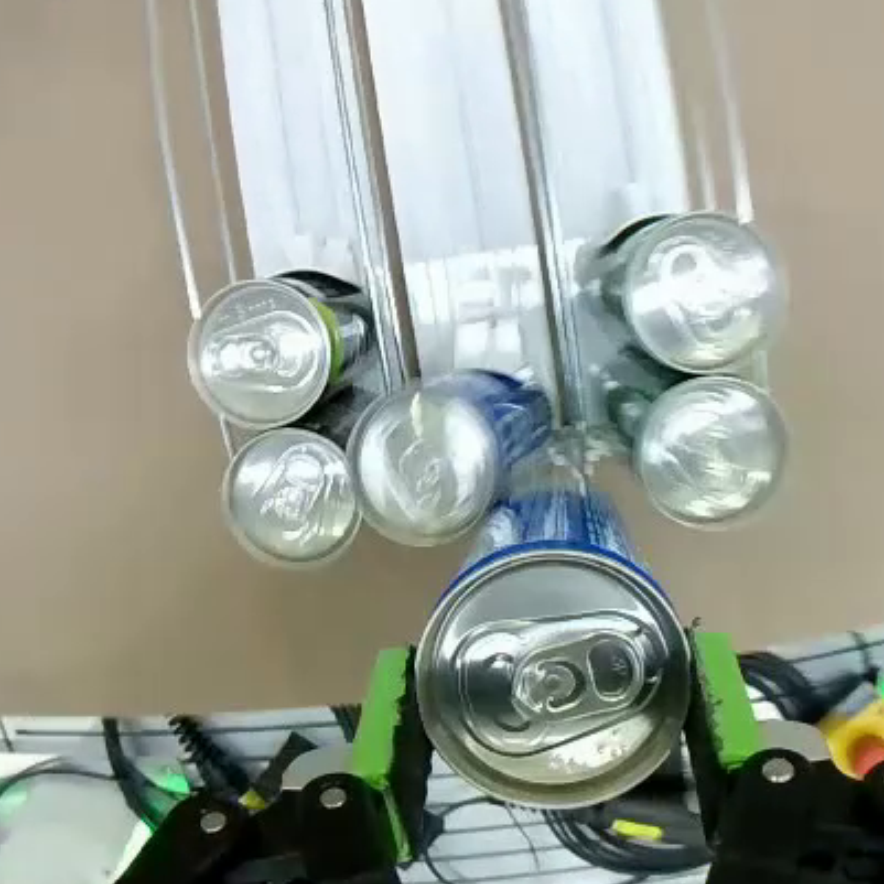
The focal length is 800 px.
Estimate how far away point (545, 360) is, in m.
0.381
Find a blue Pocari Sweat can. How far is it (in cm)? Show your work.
Location: (554, 649)
Edge pixels: (425, 725), (660, 589)
Apparent span = √((660 − 425)² + (725 − 589)²) = 272 px
Actual span ≈ 4.6 cm
Depth = focal length × actual span ÷ apparent span = 800 × 4.6 ÷ 272 = 13.5 cm
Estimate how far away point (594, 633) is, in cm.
13.2
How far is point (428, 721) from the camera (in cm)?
13.3
